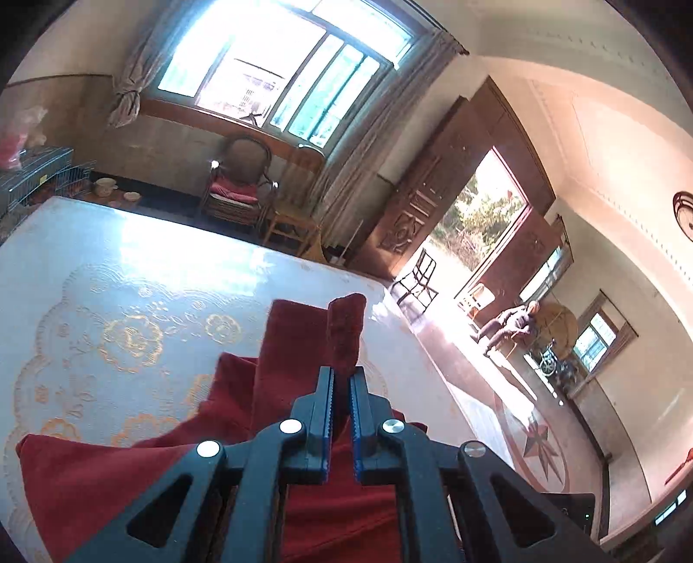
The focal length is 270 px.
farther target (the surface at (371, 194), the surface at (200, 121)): the surface at (371, 194)
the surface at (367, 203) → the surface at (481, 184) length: 2.01 metres
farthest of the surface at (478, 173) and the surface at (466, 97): the surface at (478, 173)
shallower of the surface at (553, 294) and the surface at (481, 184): the surface at (481, 184)
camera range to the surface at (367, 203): 2.91 metres
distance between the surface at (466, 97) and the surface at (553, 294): 4.87 metres
